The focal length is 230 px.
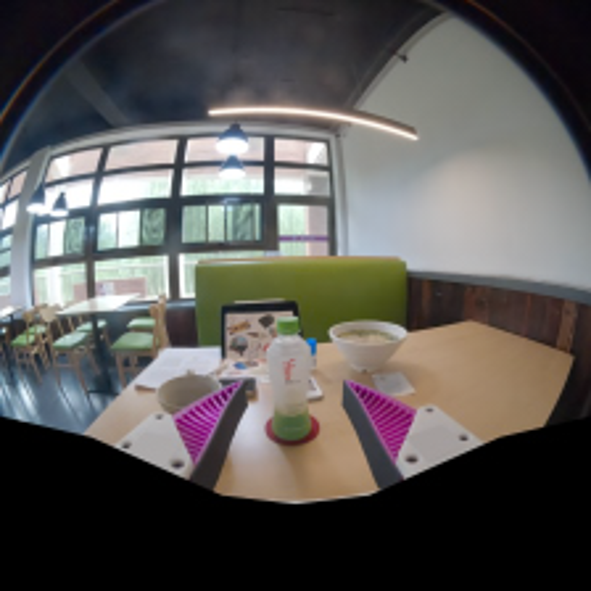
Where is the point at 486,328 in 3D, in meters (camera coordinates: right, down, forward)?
(0.830, 0.147, 0.731)

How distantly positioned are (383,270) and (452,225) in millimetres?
626

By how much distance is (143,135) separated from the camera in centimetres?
217.5

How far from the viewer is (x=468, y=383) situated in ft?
1.242

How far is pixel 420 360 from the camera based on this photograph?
0.558m

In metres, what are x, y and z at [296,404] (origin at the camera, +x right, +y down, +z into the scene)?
(0.001, 0.154, 0.297)

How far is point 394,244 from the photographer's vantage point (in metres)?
2.034

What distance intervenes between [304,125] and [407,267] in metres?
2.628

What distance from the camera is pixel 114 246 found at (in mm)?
2409

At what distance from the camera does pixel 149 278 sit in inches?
107.71

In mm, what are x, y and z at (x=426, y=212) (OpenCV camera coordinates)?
(1026, -648, 1527)

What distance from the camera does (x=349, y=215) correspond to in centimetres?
298.9

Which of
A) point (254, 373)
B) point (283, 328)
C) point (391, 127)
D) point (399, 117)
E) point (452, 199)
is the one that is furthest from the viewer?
point (399, 117)

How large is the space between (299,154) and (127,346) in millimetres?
3395

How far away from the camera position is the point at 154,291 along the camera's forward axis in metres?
2.797

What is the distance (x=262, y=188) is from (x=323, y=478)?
335.6 cm

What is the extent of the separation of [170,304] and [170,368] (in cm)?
252.1

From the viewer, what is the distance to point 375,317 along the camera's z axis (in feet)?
4.570

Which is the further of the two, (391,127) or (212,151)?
(212,151)

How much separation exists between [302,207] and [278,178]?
566 millimetres

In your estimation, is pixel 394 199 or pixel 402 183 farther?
pixel 394 199

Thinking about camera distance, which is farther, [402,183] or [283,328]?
[402,183]

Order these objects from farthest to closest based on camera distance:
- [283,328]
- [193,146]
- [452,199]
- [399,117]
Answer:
[193,146] → [399,117] → [452,199] → [283,328]
